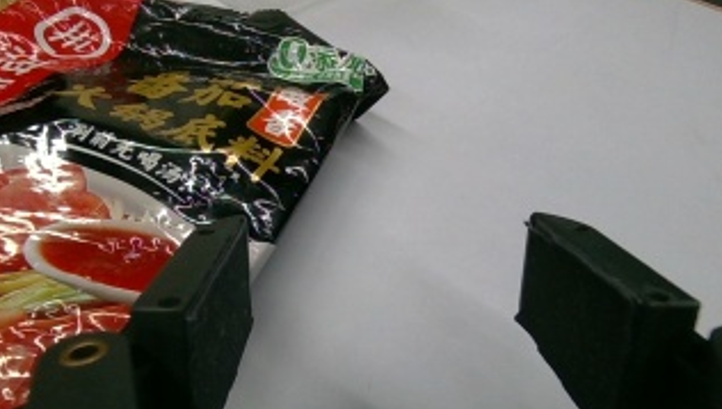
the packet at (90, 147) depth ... 134 mm
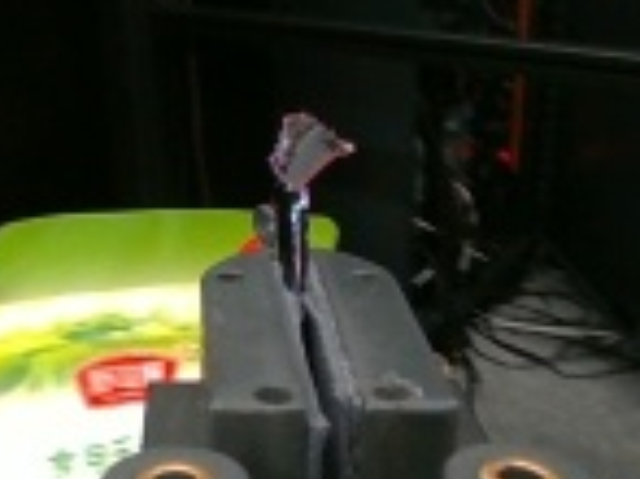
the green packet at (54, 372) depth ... 333 mm
